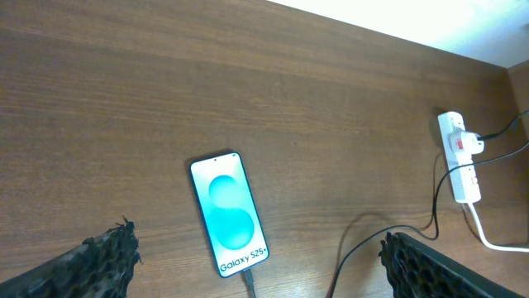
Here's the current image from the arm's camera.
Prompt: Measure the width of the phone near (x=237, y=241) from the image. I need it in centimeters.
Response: around 7.2 cm

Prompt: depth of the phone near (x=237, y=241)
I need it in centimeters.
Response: around 36.4 cm

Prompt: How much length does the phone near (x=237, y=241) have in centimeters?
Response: around 15.8 cm

